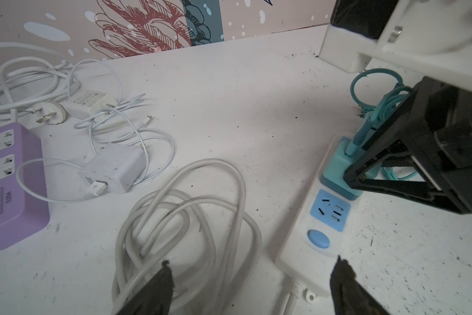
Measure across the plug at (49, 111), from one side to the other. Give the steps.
Physical size: about 3.5 cm
Edges: (49, 101), (49, 124)
Size in the image = 124 - 101 = 23 px
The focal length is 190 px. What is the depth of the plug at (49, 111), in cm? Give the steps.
Distance from the camera = focal length * physical size / size in the image = 190 * 3.5 / 23 = 28.9 cm
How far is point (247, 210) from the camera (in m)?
0.226
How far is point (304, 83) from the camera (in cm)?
37.6
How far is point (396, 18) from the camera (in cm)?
9.1
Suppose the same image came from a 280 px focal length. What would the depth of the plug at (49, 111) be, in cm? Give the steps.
Distance from the camera = focal length * physical size / size in the image = 280 * 3.5 / 23 = 42.6 cm
